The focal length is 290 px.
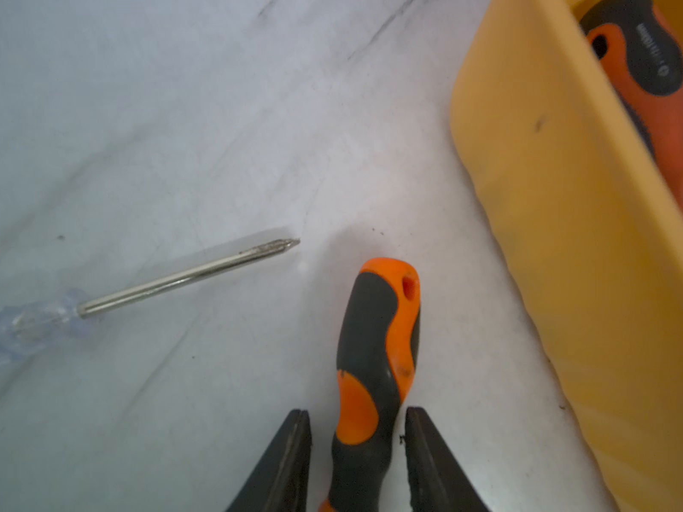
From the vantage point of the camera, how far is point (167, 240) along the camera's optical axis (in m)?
0.100

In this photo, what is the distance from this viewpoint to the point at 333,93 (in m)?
0.118

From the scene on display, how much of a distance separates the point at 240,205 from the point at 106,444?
80mm

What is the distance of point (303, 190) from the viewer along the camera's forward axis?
0.109 m

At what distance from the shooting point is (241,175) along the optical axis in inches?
4.25

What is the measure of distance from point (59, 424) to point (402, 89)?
0.162 m

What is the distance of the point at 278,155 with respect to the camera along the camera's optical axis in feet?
0.364

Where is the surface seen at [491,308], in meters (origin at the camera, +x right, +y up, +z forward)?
(0.057, -0.019, 0.109)

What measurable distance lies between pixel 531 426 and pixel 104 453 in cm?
14.0

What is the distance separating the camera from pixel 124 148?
105mm

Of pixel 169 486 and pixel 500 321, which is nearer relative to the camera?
pixel 169 486

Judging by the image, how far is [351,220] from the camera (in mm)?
109

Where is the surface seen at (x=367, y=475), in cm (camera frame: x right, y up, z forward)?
(0.7, -5.6, 7.8)

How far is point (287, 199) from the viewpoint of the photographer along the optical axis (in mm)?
108

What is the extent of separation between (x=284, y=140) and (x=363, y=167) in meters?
0.032

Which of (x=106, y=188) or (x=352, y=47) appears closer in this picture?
(x=106, y=188)
